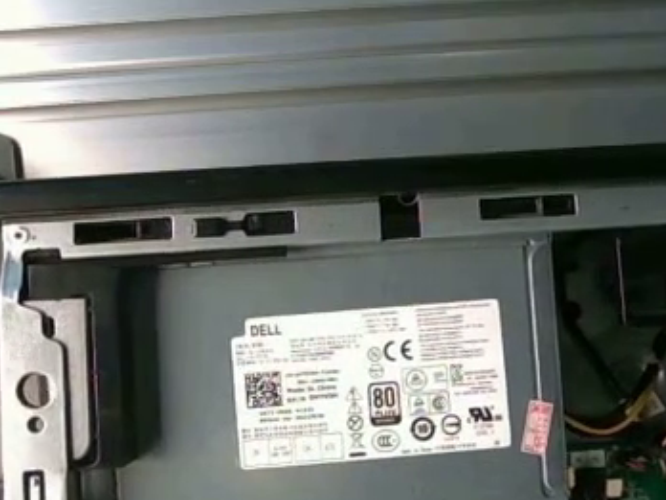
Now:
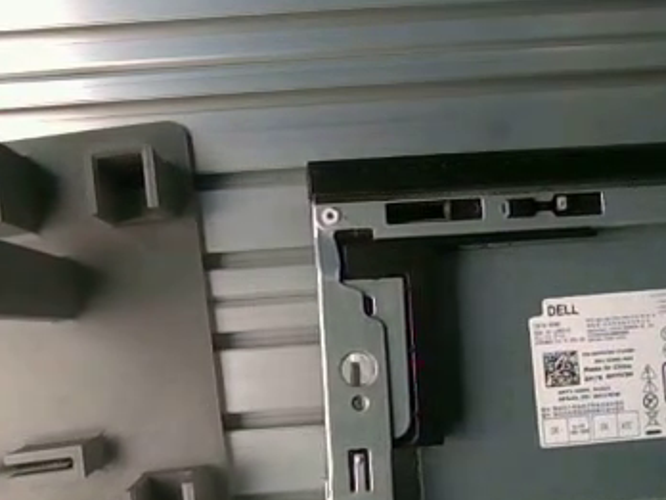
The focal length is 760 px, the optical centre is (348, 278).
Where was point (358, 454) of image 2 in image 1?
[34, 476]
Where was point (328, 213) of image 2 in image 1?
[16, 233]
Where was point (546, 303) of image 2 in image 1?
[249, 323]
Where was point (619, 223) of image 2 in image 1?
[311, 242]
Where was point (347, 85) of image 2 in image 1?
[178, 95]
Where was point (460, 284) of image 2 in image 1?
[161, 303]
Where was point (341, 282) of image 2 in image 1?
[20, 303]
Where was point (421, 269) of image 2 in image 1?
[108, 289]
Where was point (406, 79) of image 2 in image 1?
[237, 89]
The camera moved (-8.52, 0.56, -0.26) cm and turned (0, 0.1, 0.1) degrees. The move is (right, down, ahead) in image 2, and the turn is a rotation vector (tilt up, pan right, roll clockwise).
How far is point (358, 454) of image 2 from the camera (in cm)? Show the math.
Match in image 1: (34, 476)
Lens distortion: small
Without the rotation = (34, 476) rotated by (0, -0.1, -0.1) degrees = (33, 477)
Parallax in x = 33 - 358 = -325 px
Pixels from centre = 33 - 348 = -315 px
Depth = (focal length * move right - pixels from centre * move ahead) / parallax = (760 * (-8.52) - (-315) * (-0.26)) / (-325) = (-6475.2 - 81.9) / (-325) = -6557.1 / (-325) = 20.2 cm
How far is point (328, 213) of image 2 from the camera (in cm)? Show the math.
Match in image 1: (16, 233)
Lens distortion: small
Without the rotation = (16, 233) rotated by (0, -0.1, -0.1) degrees = (14, 234)
Parallax in x = 14 - 328 = -314 px
Pixels from centre = 14 - 348 = -334 px
Depth = (focal length * move right - pixels from centre * move ahead) / parallax = (760 * (-8.52) - (-334) * (-0.26)) / (-314) = (-6475.2 - 86.84) / (-314) = -6562.04 / (-314) = 20.9 cm
